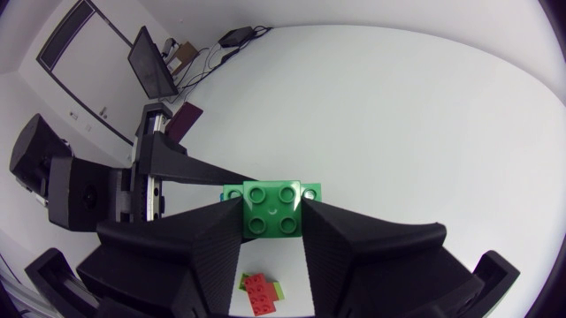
Question: What's the distance to the spot at pixel (376, 176) from the camera position? [mm] Just the number.
Answer: 286

Question: If you measured from the camera, would the spot at pixel (134, 209) or the spot at pixel (432, 90) be closer?
Answer: spot at pixel (134, 209)

Question: What's the camera's distance to the spot at pixel (283, 201)? [mm] Just the number.
Answer: 102

